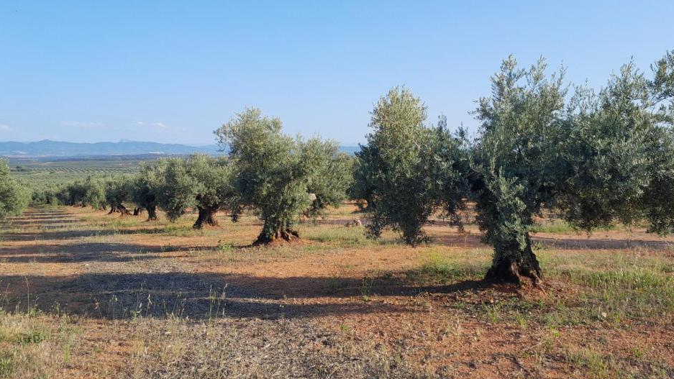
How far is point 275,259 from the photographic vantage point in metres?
20.0

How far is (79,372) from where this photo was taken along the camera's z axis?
24.4 ft

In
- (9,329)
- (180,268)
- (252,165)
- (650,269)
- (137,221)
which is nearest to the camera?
(9,329)

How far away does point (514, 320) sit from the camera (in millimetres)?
9916

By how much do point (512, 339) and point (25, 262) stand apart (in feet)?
73.3

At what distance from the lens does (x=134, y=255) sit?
22.6 meters

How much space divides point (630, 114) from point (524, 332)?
226 inches

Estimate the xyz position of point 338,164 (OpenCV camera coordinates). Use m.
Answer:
(0.08, -1.50, 26.07)

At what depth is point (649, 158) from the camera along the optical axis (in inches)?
390

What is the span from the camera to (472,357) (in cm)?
799

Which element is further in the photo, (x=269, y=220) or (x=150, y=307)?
(x=269, y=220)

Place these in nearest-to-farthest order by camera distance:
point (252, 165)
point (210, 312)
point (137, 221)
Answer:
point (210, 312), point (252, 165), point (137, 221)

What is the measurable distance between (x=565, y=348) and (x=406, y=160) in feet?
20.2

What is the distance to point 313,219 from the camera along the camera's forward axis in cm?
2692

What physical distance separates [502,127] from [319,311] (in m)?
6.57

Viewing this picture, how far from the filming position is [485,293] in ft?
39.1

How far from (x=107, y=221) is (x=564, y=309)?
48185 mm

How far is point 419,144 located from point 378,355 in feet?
19.9

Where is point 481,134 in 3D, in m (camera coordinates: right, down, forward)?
(3.74, -1.41, 11.38)

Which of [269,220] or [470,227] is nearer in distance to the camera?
[269,220]

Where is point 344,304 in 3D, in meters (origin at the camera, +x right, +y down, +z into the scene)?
(0.20, 3.17, 12.07)

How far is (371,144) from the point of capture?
14796 millimetres

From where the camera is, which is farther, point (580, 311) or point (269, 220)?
point (269, 220)
